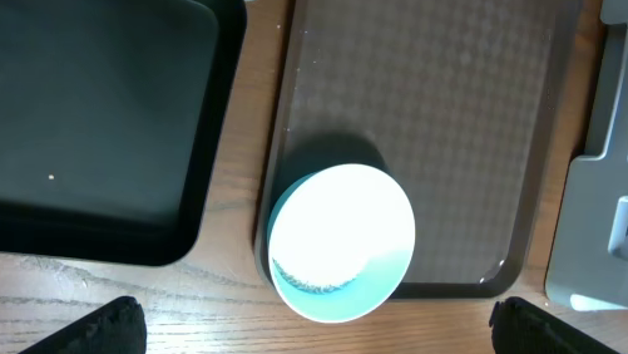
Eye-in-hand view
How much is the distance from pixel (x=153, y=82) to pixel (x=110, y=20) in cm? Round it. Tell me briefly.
Approximately 4 cm.

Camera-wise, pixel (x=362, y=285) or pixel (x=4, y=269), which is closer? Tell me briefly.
Pixel (x=4, y=269) is nearer the lens.

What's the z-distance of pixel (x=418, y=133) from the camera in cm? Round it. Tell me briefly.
37 cm or so.

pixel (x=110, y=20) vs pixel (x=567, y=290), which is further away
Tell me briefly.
It would be pixel (x=567, y=290).

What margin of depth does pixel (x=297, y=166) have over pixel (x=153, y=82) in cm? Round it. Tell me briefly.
Around 5 cm deeper.

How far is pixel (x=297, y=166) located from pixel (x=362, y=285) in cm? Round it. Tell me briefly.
Looks like 11 cm.

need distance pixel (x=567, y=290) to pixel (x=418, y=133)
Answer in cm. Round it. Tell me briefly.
It's about 26 cm.

